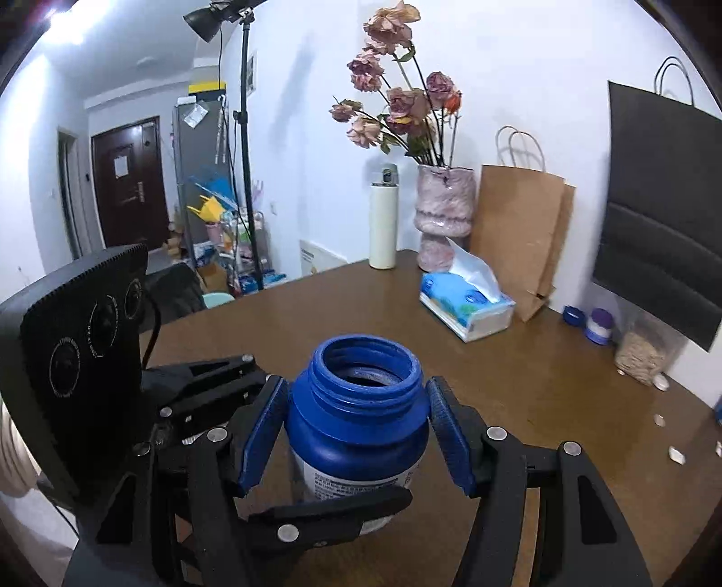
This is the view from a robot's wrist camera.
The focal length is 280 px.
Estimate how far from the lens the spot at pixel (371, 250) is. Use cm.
61.6

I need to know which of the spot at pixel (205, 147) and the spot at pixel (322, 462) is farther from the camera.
spot at pixel (205, 147)

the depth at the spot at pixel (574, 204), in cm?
36.4

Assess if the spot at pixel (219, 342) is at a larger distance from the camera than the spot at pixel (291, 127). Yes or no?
no

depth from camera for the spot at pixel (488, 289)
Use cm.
38.0

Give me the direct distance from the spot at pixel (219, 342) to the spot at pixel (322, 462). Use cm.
35.8

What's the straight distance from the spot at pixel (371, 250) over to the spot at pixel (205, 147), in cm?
235.5

